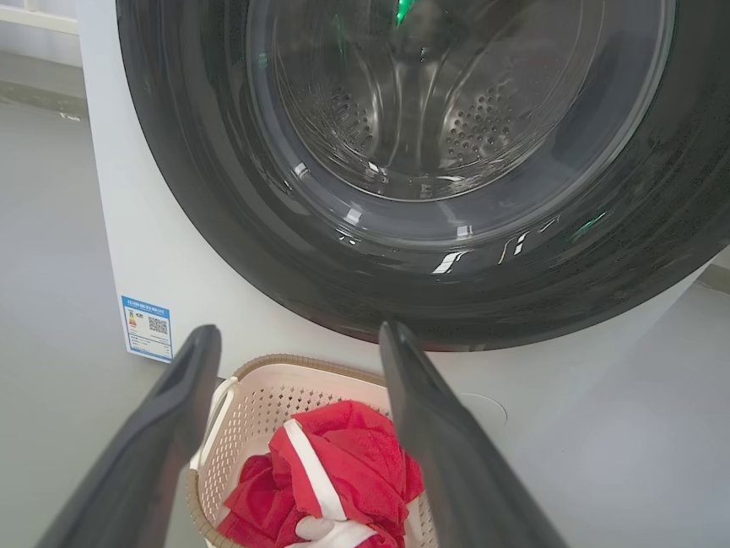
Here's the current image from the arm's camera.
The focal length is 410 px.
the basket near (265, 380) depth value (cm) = 49.3
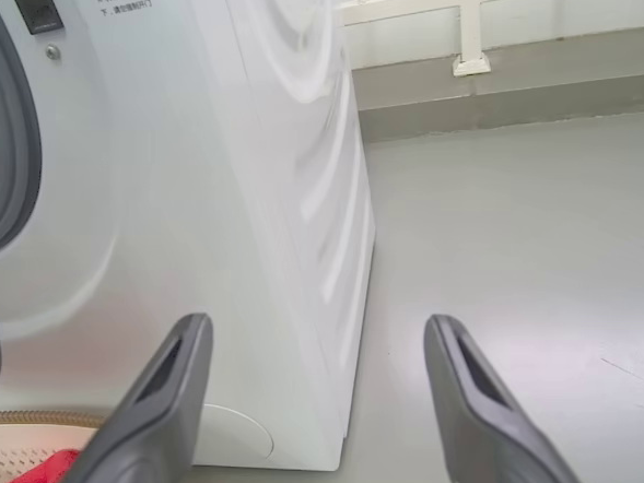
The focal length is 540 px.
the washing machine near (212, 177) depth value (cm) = 34.0
